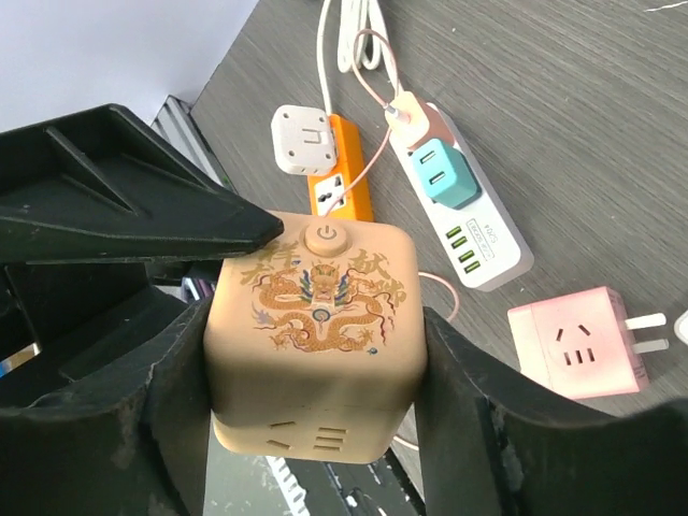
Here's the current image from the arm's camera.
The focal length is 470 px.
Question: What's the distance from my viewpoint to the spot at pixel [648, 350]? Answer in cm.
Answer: It's 30.2 cm away.

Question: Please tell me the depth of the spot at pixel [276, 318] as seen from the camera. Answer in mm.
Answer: The camera is 115 mm from the spot at pixel [276, 318].

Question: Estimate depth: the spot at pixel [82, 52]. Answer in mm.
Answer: Roughly 602 mm from the viewpoint.

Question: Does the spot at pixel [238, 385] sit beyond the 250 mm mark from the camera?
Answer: nope

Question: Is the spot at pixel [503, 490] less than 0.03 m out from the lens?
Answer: nope

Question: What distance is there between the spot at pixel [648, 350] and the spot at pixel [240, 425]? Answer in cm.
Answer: roughly 28.4 cm

